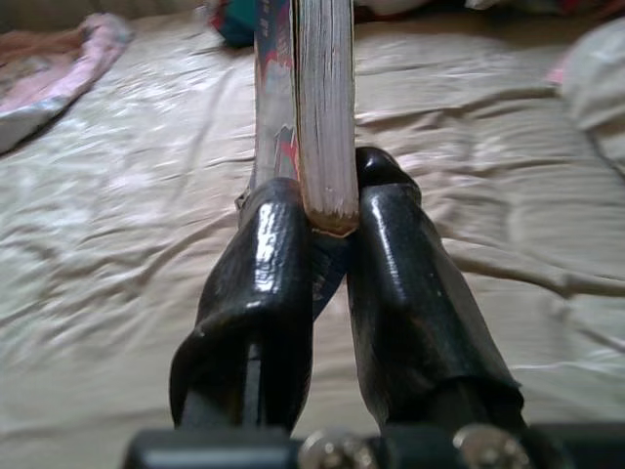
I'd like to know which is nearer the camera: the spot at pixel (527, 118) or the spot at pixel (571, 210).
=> spot at pixel (571, 210)
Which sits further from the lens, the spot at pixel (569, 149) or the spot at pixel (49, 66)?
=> spot at pixel (49, 66)
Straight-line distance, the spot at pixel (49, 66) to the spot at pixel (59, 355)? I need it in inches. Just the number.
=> 37
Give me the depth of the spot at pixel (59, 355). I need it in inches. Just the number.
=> 16
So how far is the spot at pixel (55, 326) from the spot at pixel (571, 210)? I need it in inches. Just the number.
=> 23
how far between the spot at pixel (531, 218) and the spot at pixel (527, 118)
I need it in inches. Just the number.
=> 9
